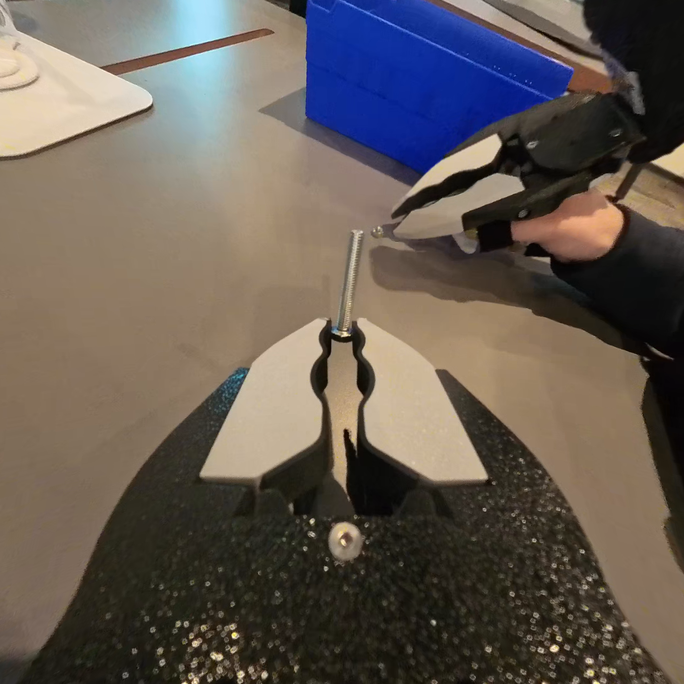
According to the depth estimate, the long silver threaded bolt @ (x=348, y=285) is 113 mm from the camera.
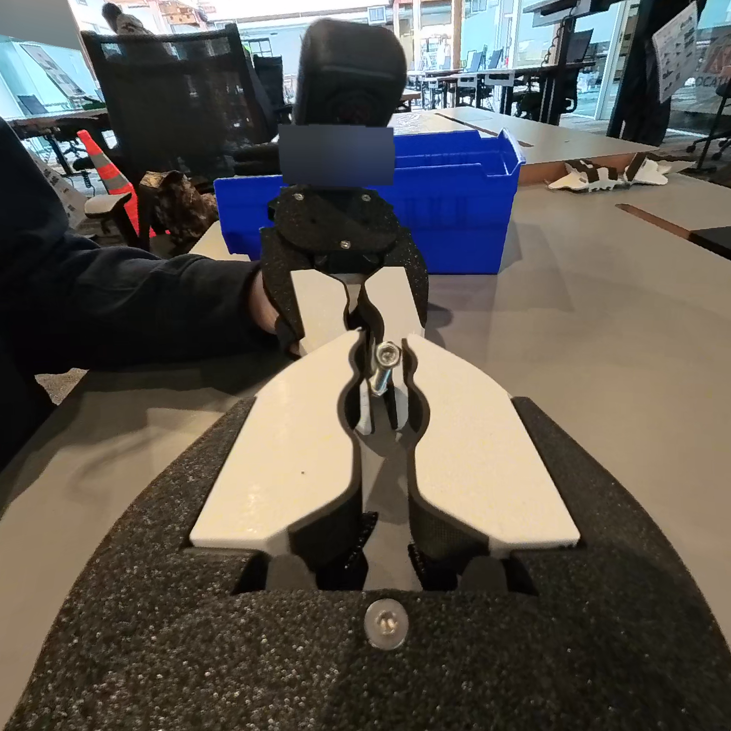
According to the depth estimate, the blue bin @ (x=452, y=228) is 346 mm from the camera.
